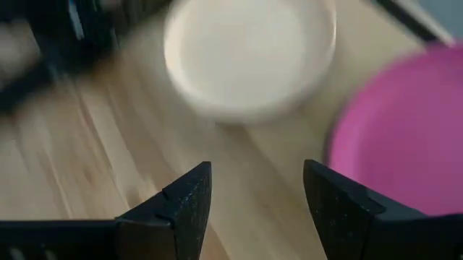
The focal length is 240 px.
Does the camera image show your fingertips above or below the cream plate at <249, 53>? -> Below.
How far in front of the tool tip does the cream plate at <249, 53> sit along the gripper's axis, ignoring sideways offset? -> 19.1 cm.
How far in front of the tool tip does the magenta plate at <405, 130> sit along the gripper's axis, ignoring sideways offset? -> 8.7 cm.
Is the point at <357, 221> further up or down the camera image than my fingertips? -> Down.
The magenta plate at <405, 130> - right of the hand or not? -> Yes.
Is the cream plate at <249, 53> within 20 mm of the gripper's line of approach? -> No.
